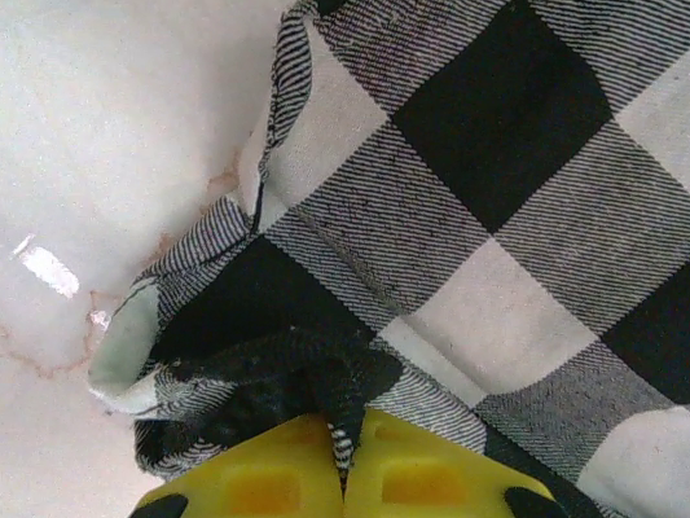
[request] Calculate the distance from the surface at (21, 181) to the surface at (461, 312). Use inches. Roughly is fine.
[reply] ~4 inches
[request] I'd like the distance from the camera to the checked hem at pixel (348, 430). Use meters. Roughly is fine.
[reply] ~0.08 meters
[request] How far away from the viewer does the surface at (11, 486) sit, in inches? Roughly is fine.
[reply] ~5 inches
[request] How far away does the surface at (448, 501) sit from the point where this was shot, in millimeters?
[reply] ~68 millimeters
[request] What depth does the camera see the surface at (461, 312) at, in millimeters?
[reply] ~131 millimeters
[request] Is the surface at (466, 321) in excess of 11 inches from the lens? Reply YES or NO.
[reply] NO
